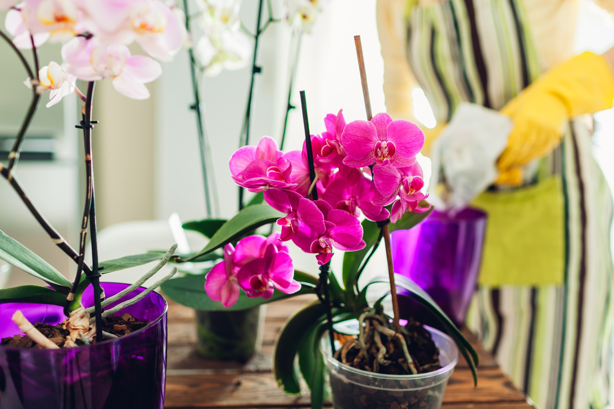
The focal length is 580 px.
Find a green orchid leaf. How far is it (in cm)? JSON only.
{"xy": [202, 301], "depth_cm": 56.3}
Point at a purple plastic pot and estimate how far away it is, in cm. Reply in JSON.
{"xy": [443, 257], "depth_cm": 75.8}
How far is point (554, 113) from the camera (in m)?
1.010
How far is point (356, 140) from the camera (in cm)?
42.3
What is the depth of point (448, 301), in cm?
77.6
